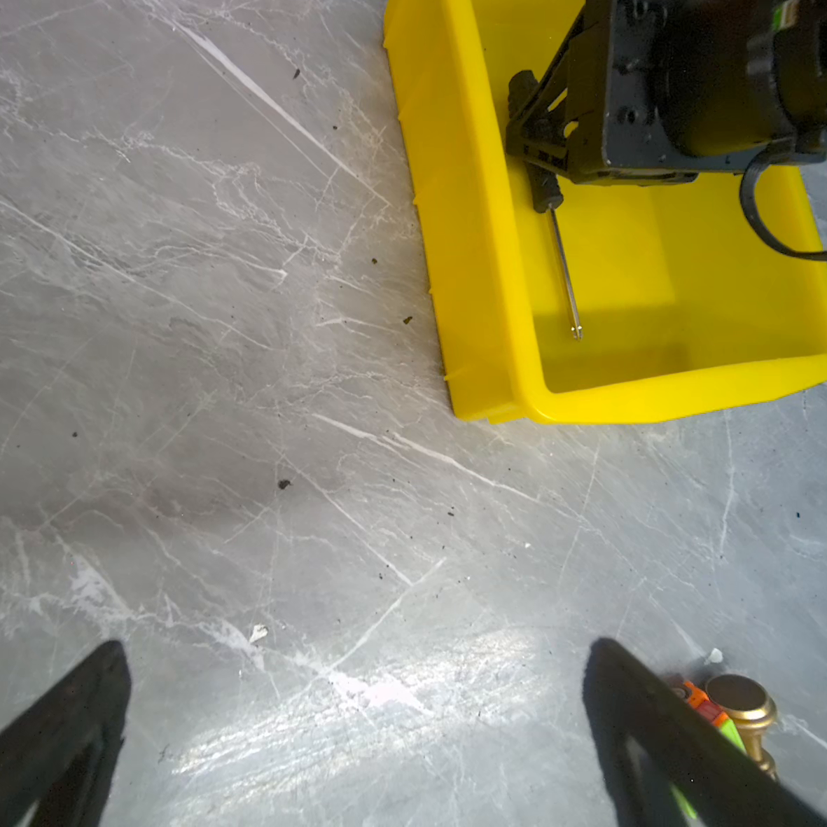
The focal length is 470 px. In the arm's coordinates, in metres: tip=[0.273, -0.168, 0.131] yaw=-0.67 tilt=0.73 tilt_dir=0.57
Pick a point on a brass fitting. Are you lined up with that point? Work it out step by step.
Brass fitting: pixel (743, 706)
Where the gripper would land if lowered straight down: (293, 582)
Offset right in the image ~ 0.216 m
Offset up in the image ~ -0.060 m
Image right, in the arm's axes = (cos(yaw), sin(yaw)) = (cos(-0.67), sin(-0.67)) = (0.784, -0.621)
Image up, in the arm's axes = (-sin(yaw), cos(yaw)) = (0.621, 0.784)
Move = offset right * image right + offset up * image up = 0.216 * (0.784, -0.621) + (-0.060) * (0.621, 0.784) = (0.132, -0.181) m
Goal = tip + move = (0.273, -0.168) + (0.132, -0.181) = (0.405, -0.349) m
Distance to move = sqrt(0.132**2 + (-0.181)**2) = 0.224 m
Lined up (within 0.02 m)? 0.224 >= 0.02, so no
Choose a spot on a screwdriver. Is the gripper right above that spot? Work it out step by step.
Screwdriver: pixel (546, 193)
Where the gripper would land if lowered straight down: (293, 582)
Offset right in the image ~ 0.132 m
Offset up in the image ~ 0.190 m
Image right, in the arm's axes = (cos(yaw), sin(yaw)) = (cos(-0.67), sin(-0.67)) = (0.784, -0.621)
Image up, in the arm's axes = (-sin(yaw), cos(yaw)) = (0.621, 0.784)
Move = offset right * image right + offset up * image up = 0.132 * (0.784, -0.621) + 0.190 * (0.621, 0.784) = (0.221, 0.067) m
Goal = tip + move = (0.273, -0.168) + (0.221, 0.067) = (0.494, -0.101) m
Distance to move = sqrt(0.221**2 + 0.067**2) = 0.231 m
Lined up (within 0.02 m)? 0.231 >= 0.02, so no
